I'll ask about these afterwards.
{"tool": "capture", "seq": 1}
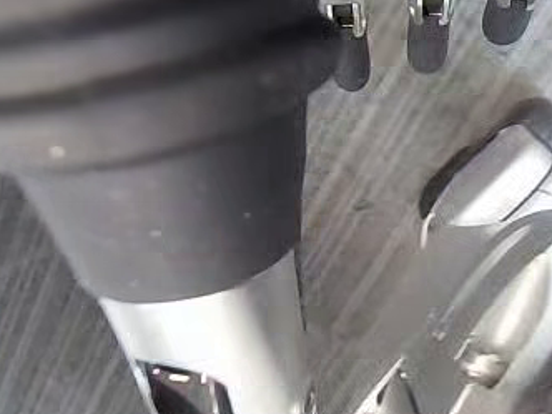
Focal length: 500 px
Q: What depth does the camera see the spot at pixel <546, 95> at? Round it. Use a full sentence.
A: The z-distance from the camera to the spot at pixel <546, 95> is 53 cm.
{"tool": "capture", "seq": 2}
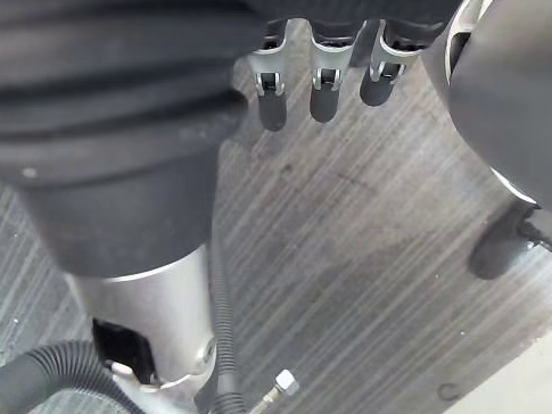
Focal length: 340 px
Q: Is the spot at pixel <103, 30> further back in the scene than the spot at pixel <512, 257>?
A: No.
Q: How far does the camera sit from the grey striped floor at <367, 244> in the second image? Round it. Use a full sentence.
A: The scene depth at the grey striped floor at <367, 244> in the second image is 65 cm.
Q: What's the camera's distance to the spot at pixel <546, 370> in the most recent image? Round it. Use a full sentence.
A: The spot at pixel <546, 370> in the most recent image is at a depth of 60 cm.
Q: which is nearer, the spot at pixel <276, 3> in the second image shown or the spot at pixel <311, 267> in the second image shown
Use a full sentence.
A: In the comparison between the spot at pixel <276, 3> in the second image shown and the spot at pixel <311, 267> in the second image shown, the closer to the camera is the spot at pixel <276, 3> in the second image shown.
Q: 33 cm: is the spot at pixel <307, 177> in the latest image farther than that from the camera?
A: Yes.
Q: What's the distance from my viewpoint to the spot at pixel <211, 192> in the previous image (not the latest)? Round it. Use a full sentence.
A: The range from the camera to the spot at pixel <211, 192> in the previous image (not the latest) is 7 cm.
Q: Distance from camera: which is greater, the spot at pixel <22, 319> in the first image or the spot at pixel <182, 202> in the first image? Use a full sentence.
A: Between the spot at pixel <182, 202> in the first image and the spot at pixel <22, 319> in the first image, the one that lies farther from the camera is the spot at pixel <22, 319> in the first image.
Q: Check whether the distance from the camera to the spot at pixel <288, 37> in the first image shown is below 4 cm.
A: No.
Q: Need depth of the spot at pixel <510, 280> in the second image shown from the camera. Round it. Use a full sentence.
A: The camera is separated from the spot at pixel <510, 280> in the second image shown by 62 cm.
